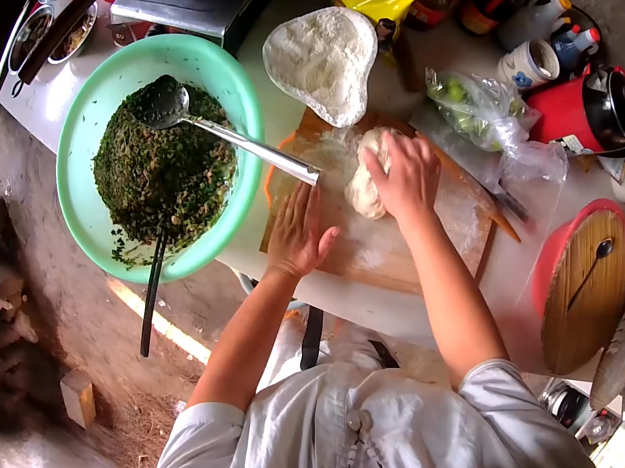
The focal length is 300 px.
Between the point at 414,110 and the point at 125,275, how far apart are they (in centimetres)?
54.8

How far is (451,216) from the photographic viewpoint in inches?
19.22

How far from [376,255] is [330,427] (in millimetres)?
312

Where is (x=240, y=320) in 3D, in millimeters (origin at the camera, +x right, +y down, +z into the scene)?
(-95, 114, 371)

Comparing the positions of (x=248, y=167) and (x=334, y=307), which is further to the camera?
(x=334, y=307)

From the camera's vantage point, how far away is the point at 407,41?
45.5 centimetres

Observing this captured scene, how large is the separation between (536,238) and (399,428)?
550 mm

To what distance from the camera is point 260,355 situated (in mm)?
351

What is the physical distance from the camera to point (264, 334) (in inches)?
14.28

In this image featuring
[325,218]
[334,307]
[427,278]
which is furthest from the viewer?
[334,307]

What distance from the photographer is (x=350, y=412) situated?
24.4 cm

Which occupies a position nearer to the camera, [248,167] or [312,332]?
[248,167]

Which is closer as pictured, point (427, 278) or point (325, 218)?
point (427, 278)

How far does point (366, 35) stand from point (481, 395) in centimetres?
51.5

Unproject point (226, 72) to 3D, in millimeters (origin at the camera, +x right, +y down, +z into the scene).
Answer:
(-129, -224, 365)

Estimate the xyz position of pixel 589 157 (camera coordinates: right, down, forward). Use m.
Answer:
(0.666, -0.168, 0.469)

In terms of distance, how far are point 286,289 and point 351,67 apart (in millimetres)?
353

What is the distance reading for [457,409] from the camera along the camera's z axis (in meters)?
0.225

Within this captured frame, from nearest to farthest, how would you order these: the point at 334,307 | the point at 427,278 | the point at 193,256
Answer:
the point at 427,278, the point at 193,256, the point at 334,307

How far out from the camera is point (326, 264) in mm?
505

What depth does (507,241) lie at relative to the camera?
52.3 centimetres

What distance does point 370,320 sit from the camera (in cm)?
52.1

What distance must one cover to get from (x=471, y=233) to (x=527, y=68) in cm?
34.5
